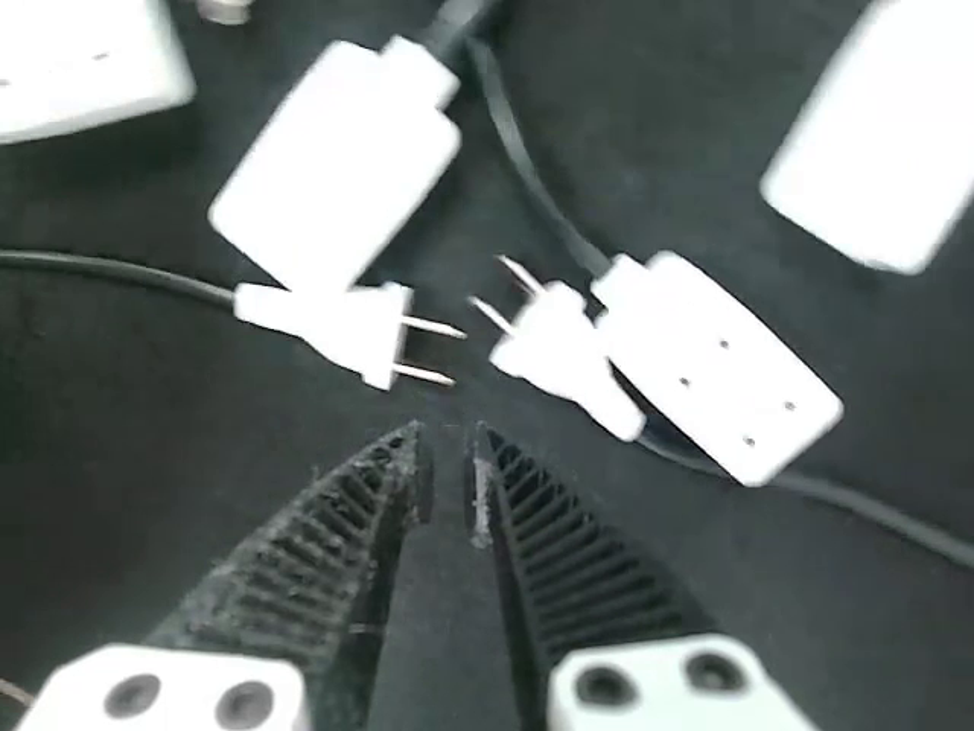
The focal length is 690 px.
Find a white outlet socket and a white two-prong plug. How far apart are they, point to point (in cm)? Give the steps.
White outlet socket: pixel (708, 364), depth ≈ 15.6 cm
White two-prong plug: pixel (550, 349), depth ≈ 16.2 cm
Offset in the image plane ≈ 3.5 cm
Depth offset = 16.2 - 15.6 = 0.6 cm
Distance = sqrt(offset in the image plane^2 + depth offset^2) = sqrt(3.5^2 + 0.6^2) = 3.6 cm
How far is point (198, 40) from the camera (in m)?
0.15
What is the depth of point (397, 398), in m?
0.18
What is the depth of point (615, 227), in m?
0.16
